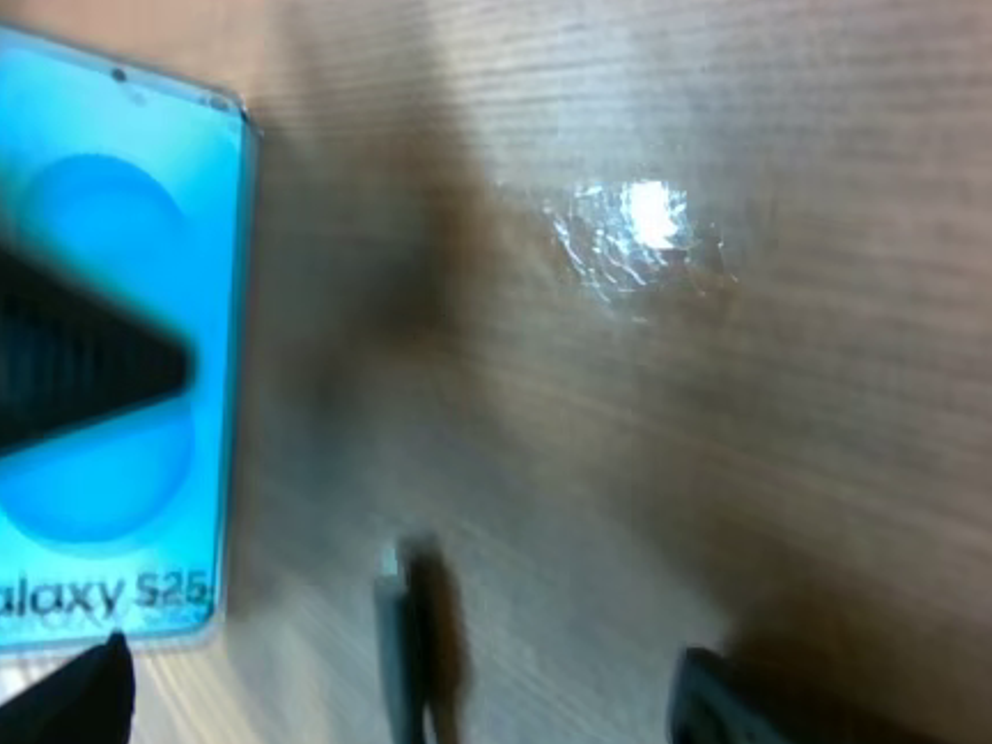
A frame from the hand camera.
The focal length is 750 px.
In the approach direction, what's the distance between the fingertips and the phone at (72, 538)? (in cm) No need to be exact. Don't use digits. seven centimetres
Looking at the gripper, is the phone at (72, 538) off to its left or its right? left
